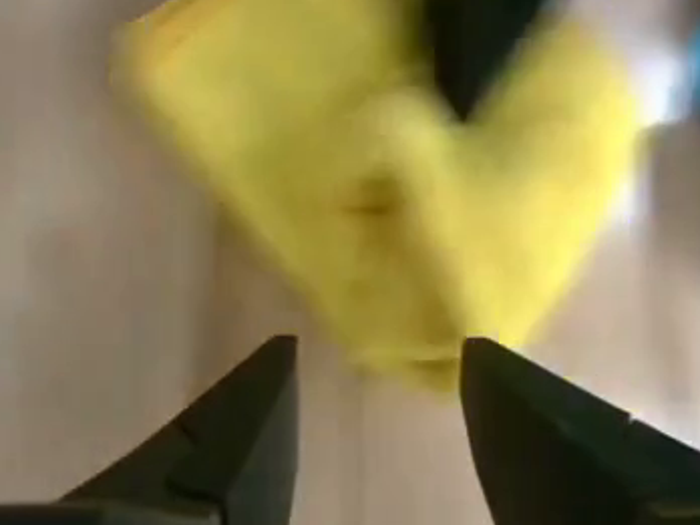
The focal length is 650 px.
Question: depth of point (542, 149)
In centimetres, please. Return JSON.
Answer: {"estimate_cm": 18}

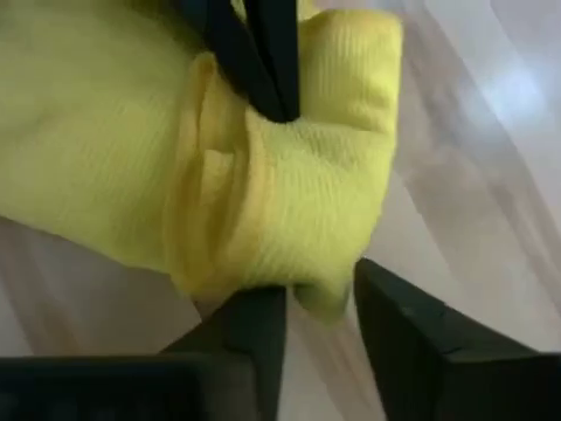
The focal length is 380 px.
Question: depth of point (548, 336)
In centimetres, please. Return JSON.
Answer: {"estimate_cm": 15}

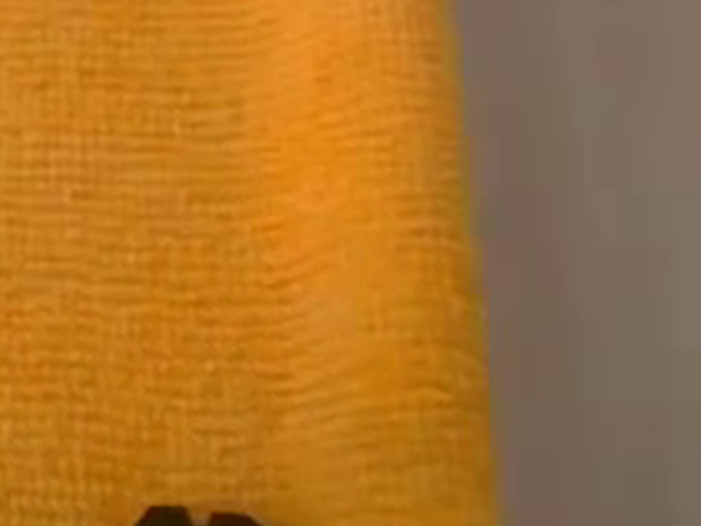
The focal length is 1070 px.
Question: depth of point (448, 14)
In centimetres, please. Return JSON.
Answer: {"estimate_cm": 13}

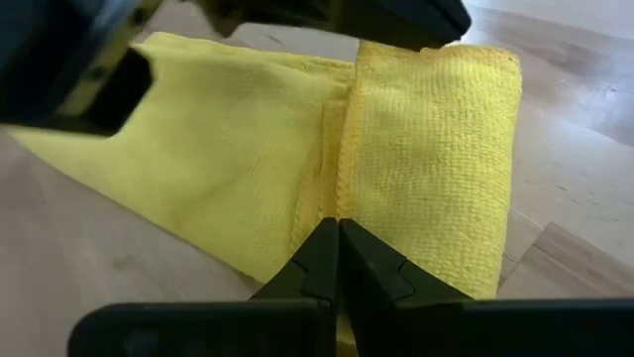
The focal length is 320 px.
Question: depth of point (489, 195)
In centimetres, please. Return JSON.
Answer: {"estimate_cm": 10}

